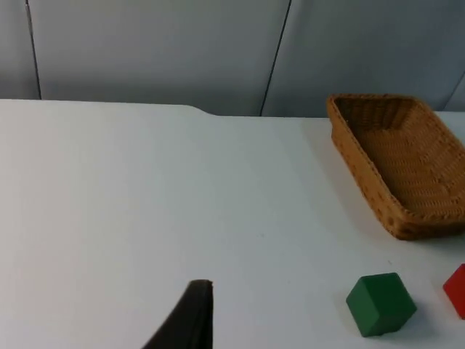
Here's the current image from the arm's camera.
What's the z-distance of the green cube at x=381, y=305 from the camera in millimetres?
488 mm.
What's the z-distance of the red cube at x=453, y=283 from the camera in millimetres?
571 mm.
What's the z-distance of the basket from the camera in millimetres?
777 mm.
